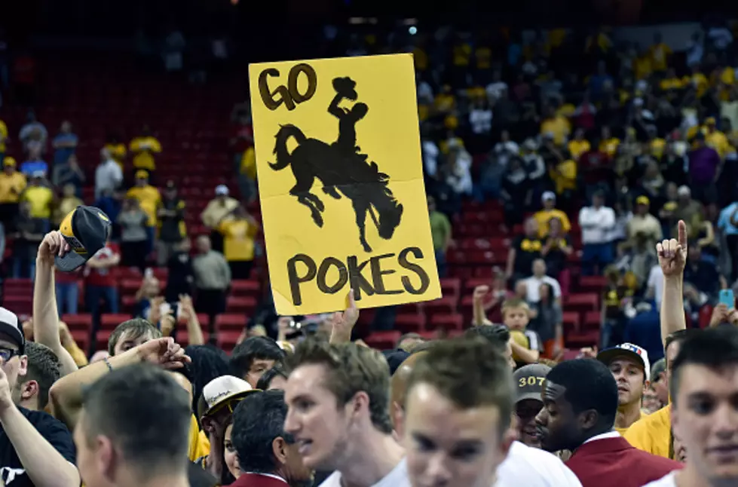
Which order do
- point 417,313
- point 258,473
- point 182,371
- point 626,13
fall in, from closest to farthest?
point 258,473, point 182,371, point 417,313, point 626,13

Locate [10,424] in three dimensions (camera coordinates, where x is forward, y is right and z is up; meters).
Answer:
(4.08, -1.13, -0.57)

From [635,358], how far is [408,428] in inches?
129

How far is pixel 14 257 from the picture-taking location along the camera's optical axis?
697 inches

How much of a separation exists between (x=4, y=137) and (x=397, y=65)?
14.9 metres

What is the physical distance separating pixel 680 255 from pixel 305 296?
6.35 feet

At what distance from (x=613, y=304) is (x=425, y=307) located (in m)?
2.76

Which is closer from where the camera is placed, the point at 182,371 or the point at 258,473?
the point at 258,473

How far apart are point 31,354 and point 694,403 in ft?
9.25

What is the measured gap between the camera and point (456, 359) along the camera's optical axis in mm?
3396

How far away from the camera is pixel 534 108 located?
74.4 feet

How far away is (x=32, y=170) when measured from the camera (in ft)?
63.3

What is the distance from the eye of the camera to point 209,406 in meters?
5.53

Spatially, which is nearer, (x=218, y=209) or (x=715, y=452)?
(x=715, y=452)

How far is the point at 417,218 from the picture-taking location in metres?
7.04

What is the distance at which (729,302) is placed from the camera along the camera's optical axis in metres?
8.98

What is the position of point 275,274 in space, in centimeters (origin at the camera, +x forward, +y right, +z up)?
(671, -49, -16)

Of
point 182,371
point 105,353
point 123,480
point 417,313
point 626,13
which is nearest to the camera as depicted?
point 123,480

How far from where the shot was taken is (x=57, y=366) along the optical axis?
534 centimetres

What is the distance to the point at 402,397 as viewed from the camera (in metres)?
4.14

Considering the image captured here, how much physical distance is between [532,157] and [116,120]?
329 inches

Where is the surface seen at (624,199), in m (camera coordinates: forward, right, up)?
(19.05, 3.76, 0.65)

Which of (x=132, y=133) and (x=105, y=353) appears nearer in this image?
(x=105, y=353)
